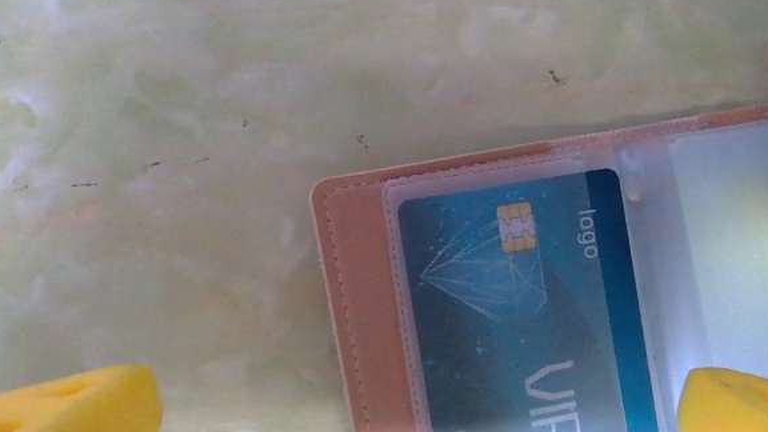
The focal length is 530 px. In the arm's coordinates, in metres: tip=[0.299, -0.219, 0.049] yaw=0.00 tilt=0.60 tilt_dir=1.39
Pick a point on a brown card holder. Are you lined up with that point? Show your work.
Brown card holder: pixel (348, 318)
Spot straight below the gripper: (402, 328)
Gap right in the image ≈ -0.014 m
Gap up in the image ≈ 0.002 m
Image right, in the arm's axes = (cos(yaw), sin(yaw)) = (cos(0.00), sin(0.00)) = (1.000, 0.000)
Image up, in the arm's axes = (-sin(yaw), cos(yaw)) = (0.000, 1.000)
Move = gap right × image right + gap up × image up = -0.014 × (1.000, 0.000) + 0.002 × (0.000, 1.000) = (-0.014, 0.002) m
New position = tip + move = (0.299, -0.219) + (-0.014, 0.002) = (0.285, -0.217) m
Length of the move = √((-0.014)² + 0.002²) = 0.014 m
Lined up (within 0.02 m)? 0.014 < 0.02, so yes
